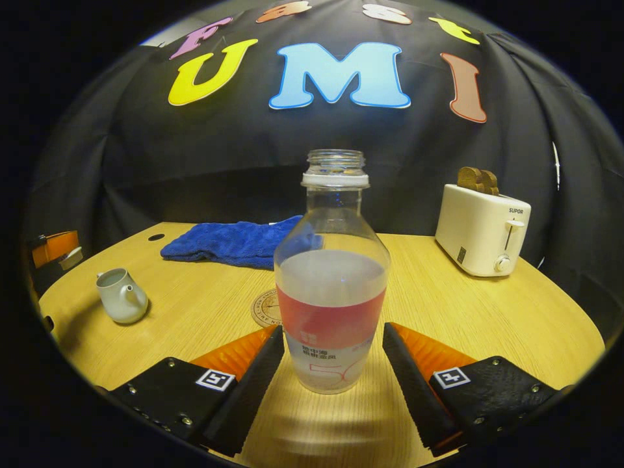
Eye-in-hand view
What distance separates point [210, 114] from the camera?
48 centimeters
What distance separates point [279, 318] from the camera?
23 centimeters
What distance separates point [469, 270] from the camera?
28 centimeters
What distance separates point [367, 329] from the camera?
9 centimeters
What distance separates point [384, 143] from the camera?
45 centimeters
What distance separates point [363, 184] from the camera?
9 centimeters
